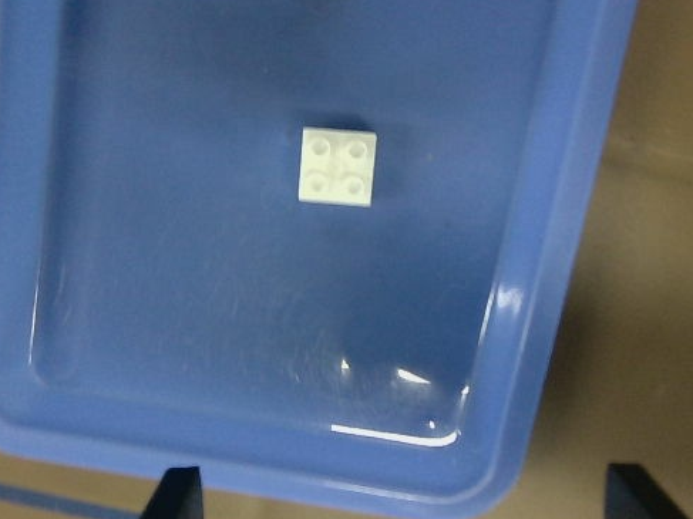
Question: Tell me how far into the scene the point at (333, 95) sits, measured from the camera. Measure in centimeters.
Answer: 30.0

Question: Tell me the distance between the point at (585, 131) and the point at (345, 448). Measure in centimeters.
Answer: 18.5

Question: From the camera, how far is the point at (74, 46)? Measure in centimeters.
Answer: 29.8

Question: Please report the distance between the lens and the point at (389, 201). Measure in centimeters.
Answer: 31.0

